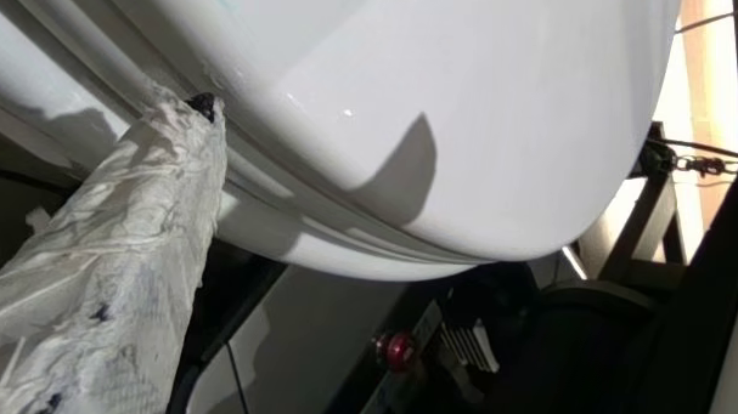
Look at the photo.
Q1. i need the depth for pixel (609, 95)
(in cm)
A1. 26.7 cm.

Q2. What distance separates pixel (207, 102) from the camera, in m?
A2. 0.131 m.

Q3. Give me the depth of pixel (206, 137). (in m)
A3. 0.123 m.

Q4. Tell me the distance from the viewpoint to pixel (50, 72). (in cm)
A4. 13.4 cm.

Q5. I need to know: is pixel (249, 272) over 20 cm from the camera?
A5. Yes.

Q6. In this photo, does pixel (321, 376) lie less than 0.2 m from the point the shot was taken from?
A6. No.

